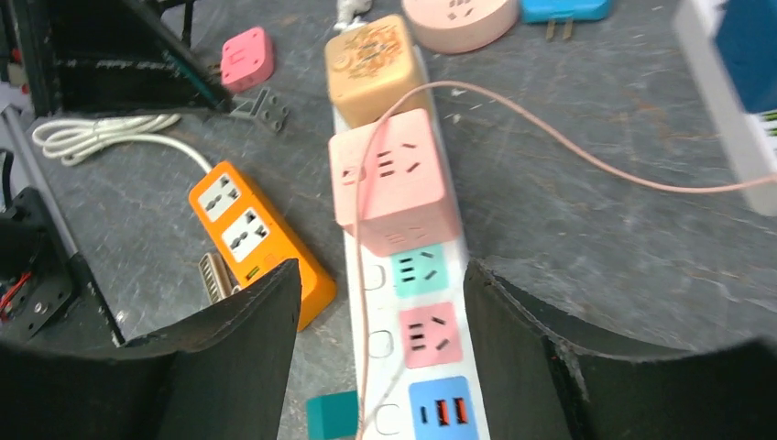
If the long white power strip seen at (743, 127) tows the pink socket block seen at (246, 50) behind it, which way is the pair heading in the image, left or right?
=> right
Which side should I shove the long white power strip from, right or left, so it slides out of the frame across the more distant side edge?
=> right
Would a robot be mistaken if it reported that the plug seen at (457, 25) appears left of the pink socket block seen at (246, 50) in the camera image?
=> yes
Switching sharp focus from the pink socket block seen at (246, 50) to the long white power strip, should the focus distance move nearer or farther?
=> nearer
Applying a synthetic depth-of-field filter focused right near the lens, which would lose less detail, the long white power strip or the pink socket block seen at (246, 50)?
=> the long white power strip
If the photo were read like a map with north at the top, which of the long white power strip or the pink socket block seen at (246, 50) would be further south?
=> the long white power strip
